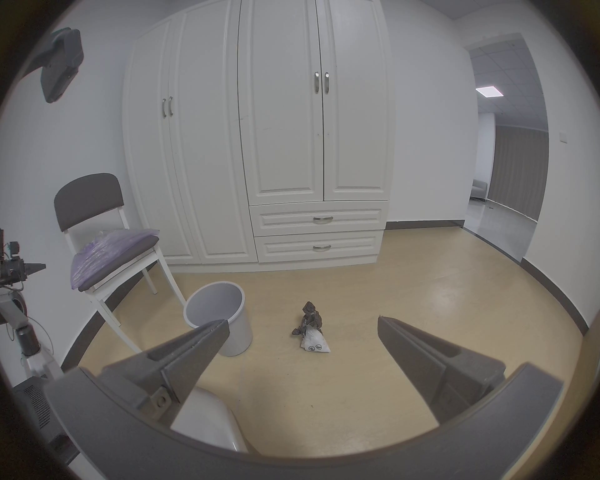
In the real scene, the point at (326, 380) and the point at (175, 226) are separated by 1.11 m, point to point.
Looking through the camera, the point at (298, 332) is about 0.58 m away.
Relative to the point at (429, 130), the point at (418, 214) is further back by 0.40 m.
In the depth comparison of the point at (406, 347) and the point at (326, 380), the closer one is the point at (406, 347).
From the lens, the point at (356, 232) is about 0.94 m away.
